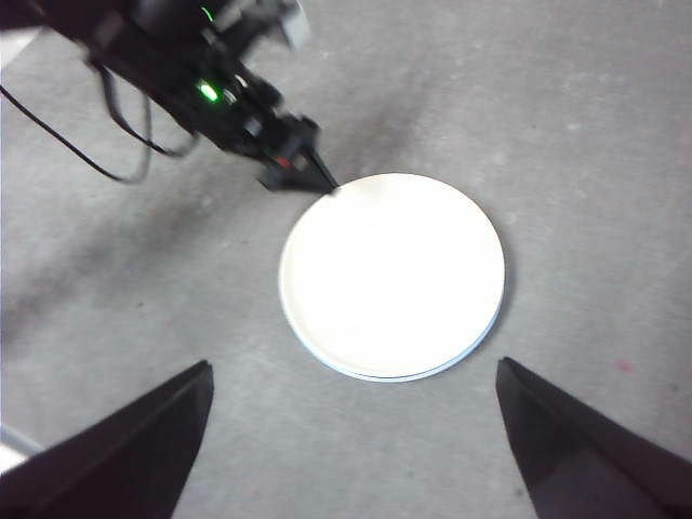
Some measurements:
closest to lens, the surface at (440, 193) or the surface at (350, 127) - the surface at (440, 193)
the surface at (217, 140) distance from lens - 38.0 cm
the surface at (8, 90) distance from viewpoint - 73.2 cm
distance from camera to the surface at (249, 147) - 39.0 cm
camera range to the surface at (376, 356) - 43.1 cm
